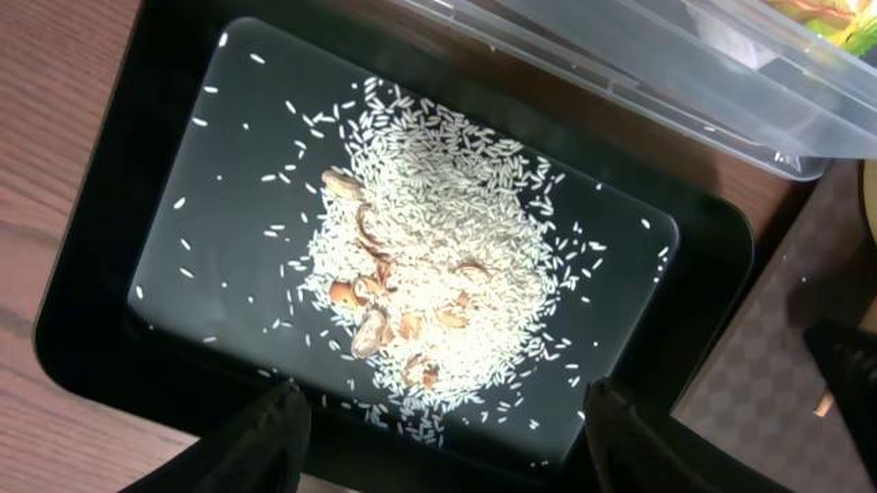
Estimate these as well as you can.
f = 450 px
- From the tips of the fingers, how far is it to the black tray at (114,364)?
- 7.4 in
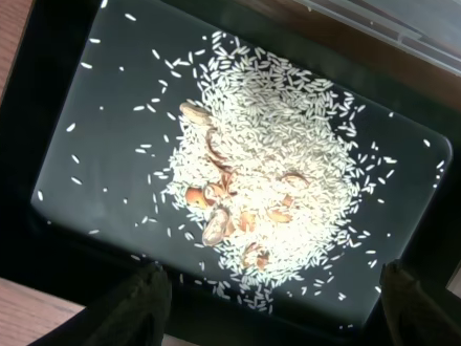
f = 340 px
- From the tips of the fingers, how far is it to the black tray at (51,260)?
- 7.1 in
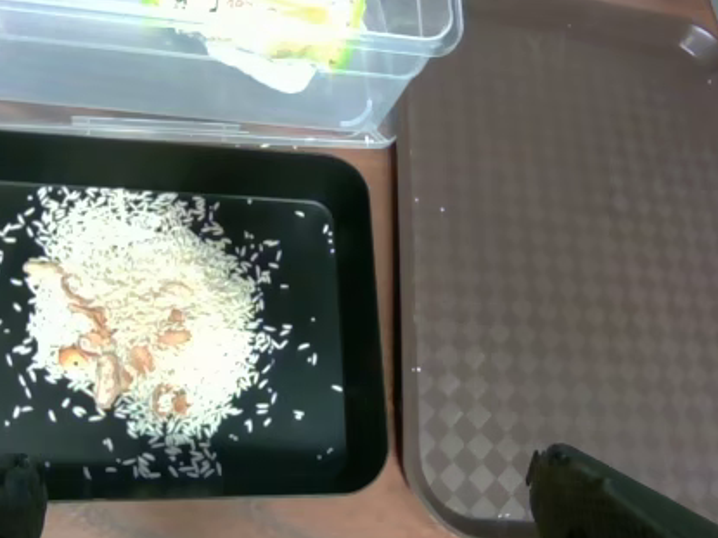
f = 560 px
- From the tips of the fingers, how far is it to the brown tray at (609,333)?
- 13.6 in
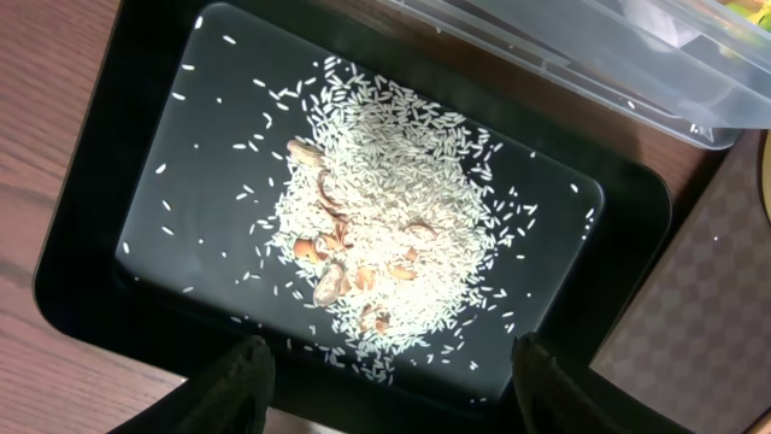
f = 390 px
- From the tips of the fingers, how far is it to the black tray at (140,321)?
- 7.0 in
